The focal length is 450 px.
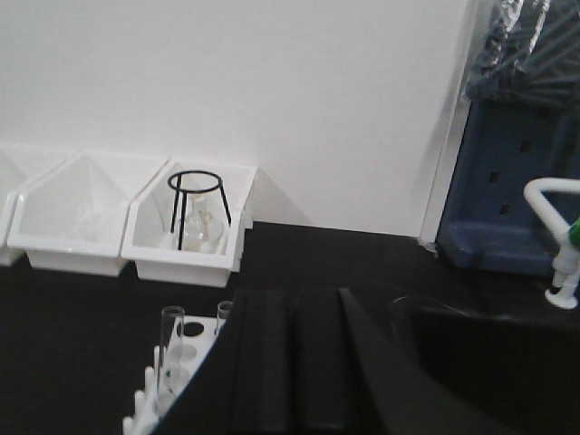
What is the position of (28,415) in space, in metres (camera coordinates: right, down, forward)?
(-0.263, 0.215, 0.458)

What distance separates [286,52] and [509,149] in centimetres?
39.0

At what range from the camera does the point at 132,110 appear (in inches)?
30.42

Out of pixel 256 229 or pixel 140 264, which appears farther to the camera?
pixel 256 229

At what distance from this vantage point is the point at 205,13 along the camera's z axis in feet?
2.292

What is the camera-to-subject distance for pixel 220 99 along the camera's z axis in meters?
0.755

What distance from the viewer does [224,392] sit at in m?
0.075

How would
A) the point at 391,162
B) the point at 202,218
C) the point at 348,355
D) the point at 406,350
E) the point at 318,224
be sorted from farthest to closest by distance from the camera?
the point at 318,224 → the point at 391,162 → the point at 202,218 → the point at 406,350 → the point at 348,355

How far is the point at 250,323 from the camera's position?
97mm

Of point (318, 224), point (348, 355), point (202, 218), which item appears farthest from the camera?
point (318, 224)

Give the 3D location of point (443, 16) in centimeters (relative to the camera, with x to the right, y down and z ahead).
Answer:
(23.1, -27.9, 68.1)

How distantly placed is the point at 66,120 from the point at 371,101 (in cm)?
52.3

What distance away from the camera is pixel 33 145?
2.663 ft

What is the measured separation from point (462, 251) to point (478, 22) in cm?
35.0

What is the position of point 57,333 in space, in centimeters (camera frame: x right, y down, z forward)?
(-28.6, 16.1, 56.2)

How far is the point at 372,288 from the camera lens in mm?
691

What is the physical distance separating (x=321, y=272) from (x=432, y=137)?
295mm

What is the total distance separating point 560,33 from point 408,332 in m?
0.453

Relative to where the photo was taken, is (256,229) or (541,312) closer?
(541,312)

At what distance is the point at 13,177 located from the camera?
81.4cm

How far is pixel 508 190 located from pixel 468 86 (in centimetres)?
22.2

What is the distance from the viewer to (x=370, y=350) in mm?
86
